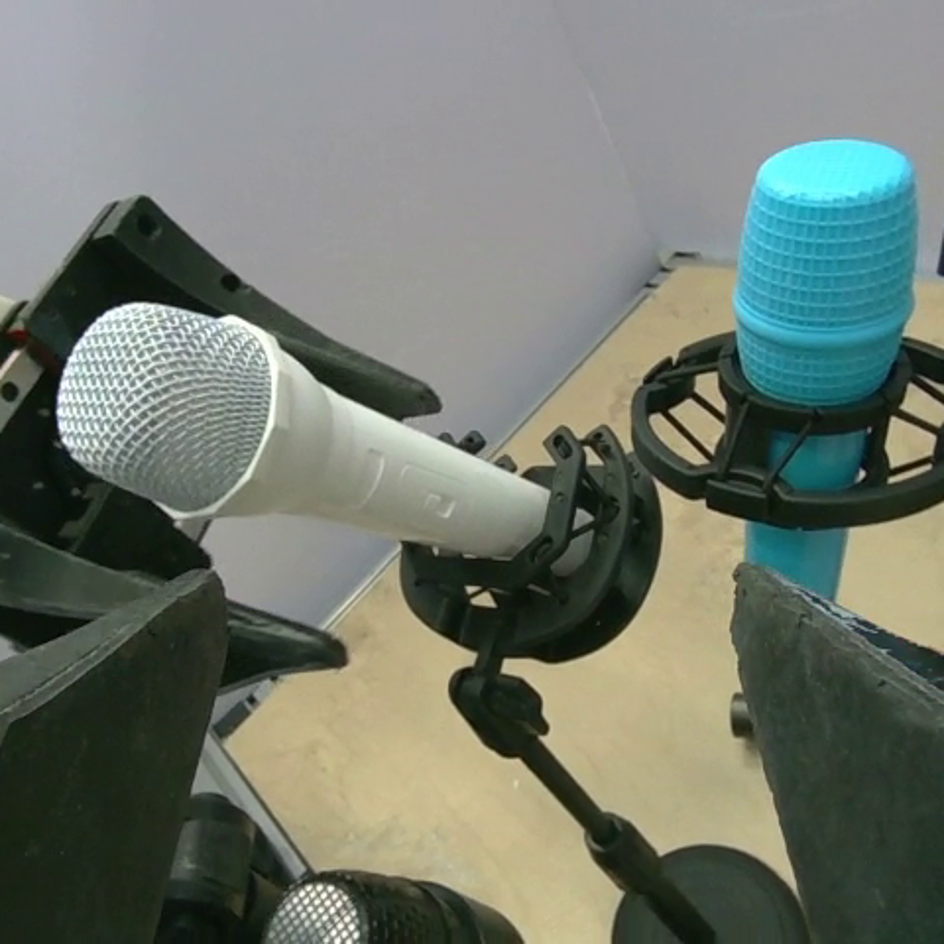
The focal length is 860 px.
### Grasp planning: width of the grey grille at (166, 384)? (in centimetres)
The grey grille at (166, 384): about 4.3 cm.

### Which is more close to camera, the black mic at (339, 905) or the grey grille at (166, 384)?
The closer one is the grey grille.

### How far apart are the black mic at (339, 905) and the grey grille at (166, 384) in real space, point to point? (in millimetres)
Around 142 mm.

